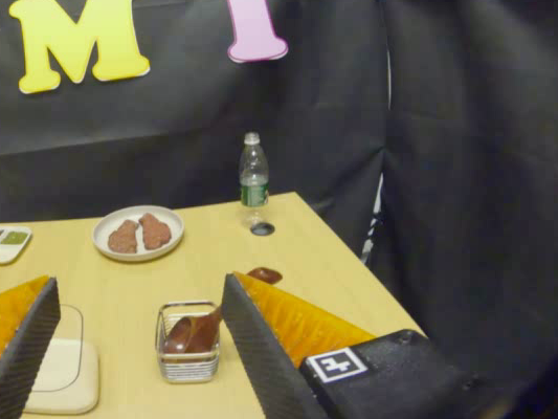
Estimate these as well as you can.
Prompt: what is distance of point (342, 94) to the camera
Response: Its depth is about 96.7 cm.

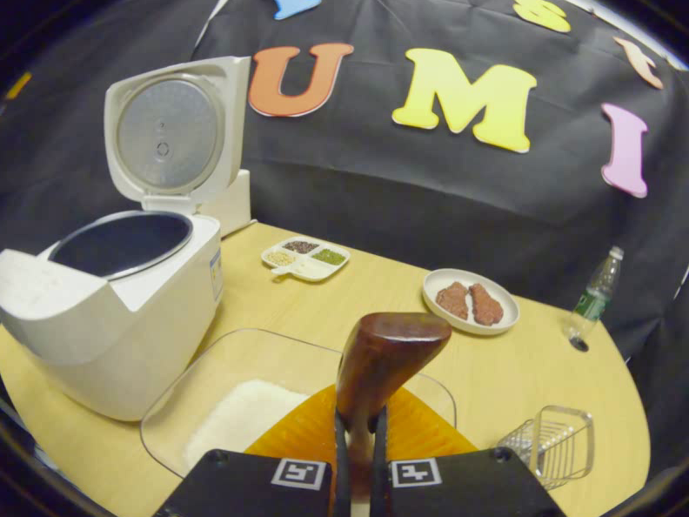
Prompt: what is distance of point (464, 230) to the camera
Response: Its depth is about 65.0 cm.

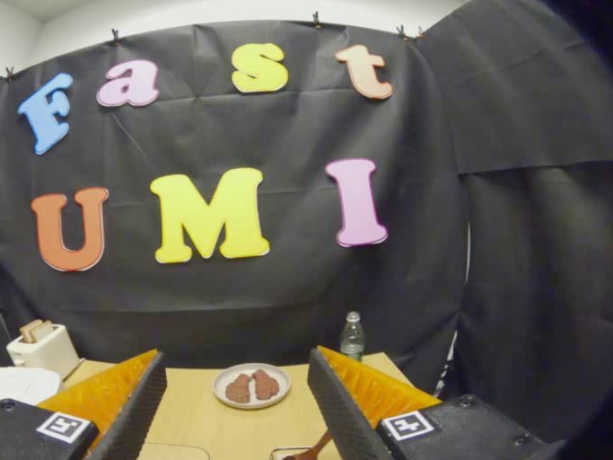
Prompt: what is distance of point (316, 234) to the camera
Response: Its depth is about 89.8 cm.

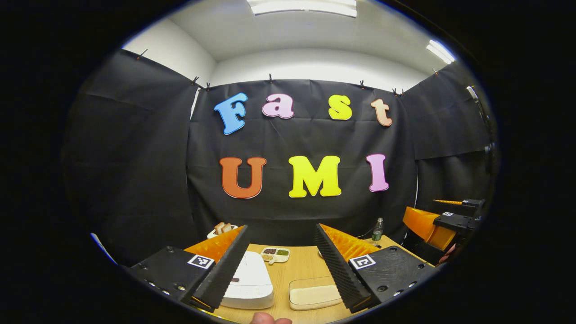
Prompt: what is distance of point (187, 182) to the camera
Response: Its depth is about 78.7 cm.

